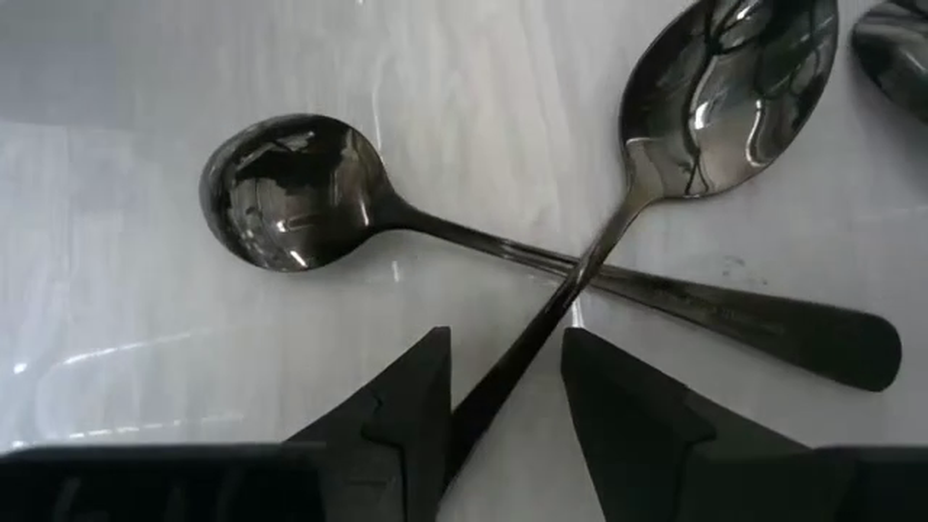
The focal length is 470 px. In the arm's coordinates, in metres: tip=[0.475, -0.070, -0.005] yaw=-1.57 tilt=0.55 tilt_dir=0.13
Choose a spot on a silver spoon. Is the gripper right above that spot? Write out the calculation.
Silver spoon: pixel (891, 29)
Where the gripper would land: (511, 346)
Error right in the image ≈ 0.087 m
Error up in the image ≈ 0.071 m
Image right, in the arm's axes = (cos(yaw), sin(yaw)) = (cos(-1.57), sin(-1.57)) = (0.001, -1.000)
Image up, in the arm's axes = (-sin(yaw), cos(yaw)) = (1.000, 0.001)
Move = error right · image right + error up · image up = 0.087 · (0.001, -1.000) + 0.071 · (1.000, 0.001) = (0.071, -0.087) m
New position = tip + move = (0.475, -0.070) + (0.071, -0.087) = (0.546, -0.157) m
Length of the move = √(0.071² + (-0.087)²) = 0.112 m
Lined up (within 0.02 m)? 0.112 ≥ 0.02, so no
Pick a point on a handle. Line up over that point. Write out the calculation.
Handle: pixel (838, 341)
Where the gripper would land: (511, 346)
Error right in the image ≈ 0.069 m
Error up in the image ≈ 0.001 m
Image right, in the arm's axes = (cos(yaw), sin(yaw)) = (cos(-1.57), sin(-1.57)) = (0.001, -1.000)
Image up, in the arm's axes = (-sin(yaw), cos(yaw)) = (1.000, 0.001)
Move = error right · image right + error up · image up = 0.069 · (0.001, -1.000) + 0.001 · (1.000, 0.001) = (0.001, -0.069) m
New position = tip + move = (0.475, -0.070) + (0.001, -0.069) = (0.476, -0.139) m
Length of the move = √(0.001² + (-0.069)²) = 0.069 m
Lined up before moving (within 0.02 m)? 0.069 ≥ 0.02, so no
